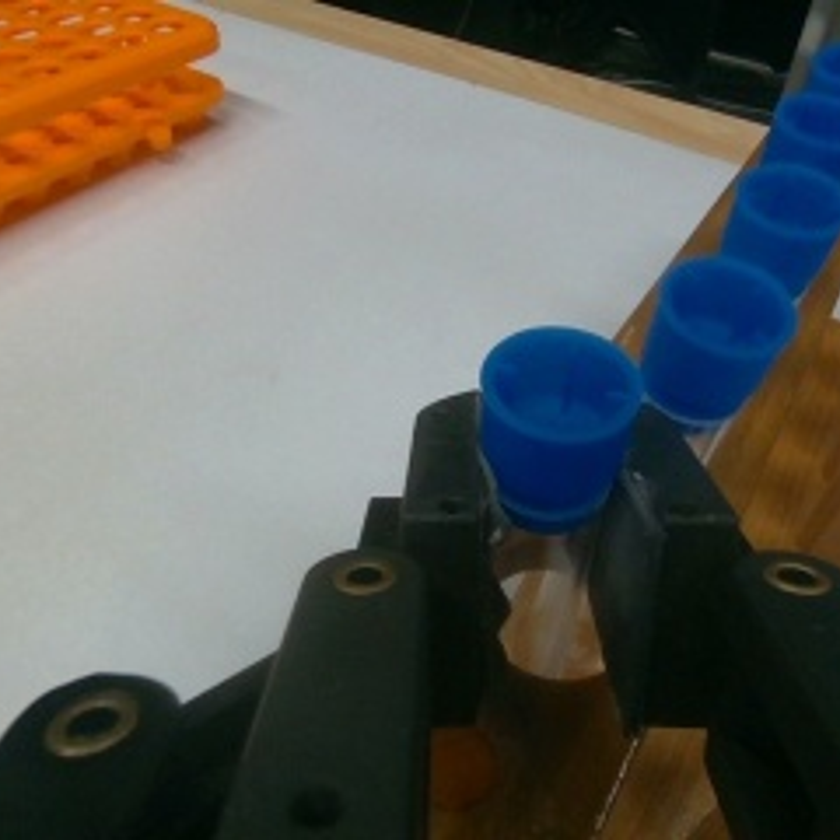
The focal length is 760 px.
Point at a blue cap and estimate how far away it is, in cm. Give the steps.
Location: (561, 383)
Edge pixels: (561, 330), (561, 530)
Apparent span = 530 - 330 = 200 px
True span ~ 2.2 cm
Depth = focal length * true span / apparent span = 760 * 2.2 / 200 = 8.4 cm
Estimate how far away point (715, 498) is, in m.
0.08
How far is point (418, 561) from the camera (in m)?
0.08
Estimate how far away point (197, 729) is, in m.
0.06
